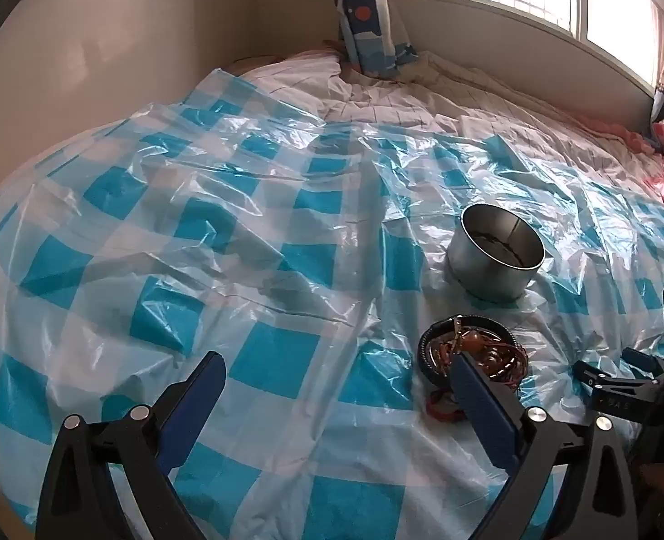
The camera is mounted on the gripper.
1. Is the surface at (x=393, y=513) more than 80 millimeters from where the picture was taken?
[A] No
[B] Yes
B
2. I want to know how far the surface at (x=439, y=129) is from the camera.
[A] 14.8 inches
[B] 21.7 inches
B
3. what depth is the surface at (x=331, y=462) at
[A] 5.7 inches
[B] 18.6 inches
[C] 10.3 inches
A
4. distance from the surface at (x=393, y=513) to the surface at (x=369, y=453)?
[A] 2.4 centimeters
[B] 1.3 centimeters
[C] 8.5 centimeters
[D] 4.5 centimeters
D
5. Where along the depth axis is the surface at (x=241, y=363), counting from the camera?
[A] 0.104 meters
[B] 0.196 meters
B
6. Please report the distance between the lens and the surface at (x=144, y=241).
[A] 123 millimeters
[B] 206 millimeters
B
